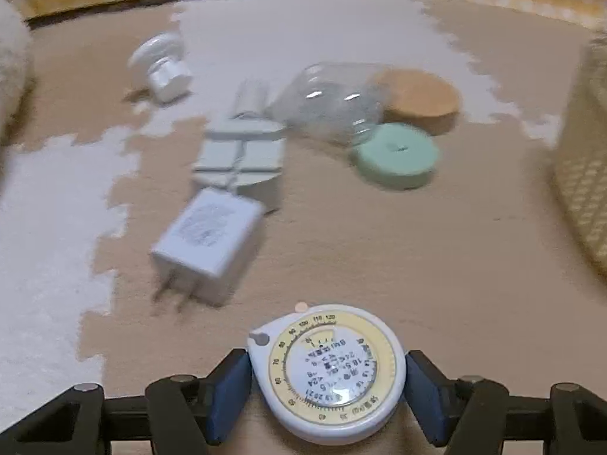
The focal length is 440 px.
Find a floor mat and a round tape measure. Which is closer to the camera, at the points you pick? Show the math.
Floor mat: at (447, 252), depth ≈ 22.4 cm
Round tape measure: at (333, 379), depth ≈ 14.2 cm
Compare the depths: 14.2 < 22.4
Closer to the camera: round tape measure
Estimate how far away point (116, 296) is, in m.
0.19
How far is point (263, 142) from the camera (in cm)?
24.7
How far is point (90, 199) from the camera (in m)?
0.23
